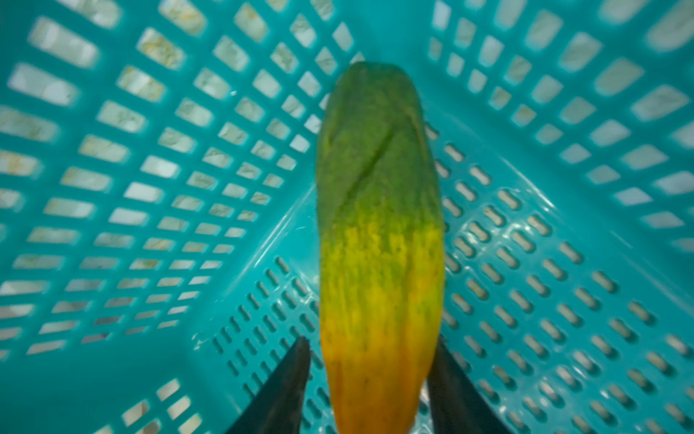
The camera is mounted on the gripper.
For alignment with the orange-green oblong fruit at (378, 225), how much vertical motion in the tool frame does the gripper need in millimeters? Roughly is fine. Return JSON. Count down as positive. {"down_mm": -54}
What lateral offset separates the orange-green oblong fruit at (378, 225) from the gripper's fingertips in millimeters? Roughly is fine. Return JSON. Count right as positive. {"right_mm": 5}
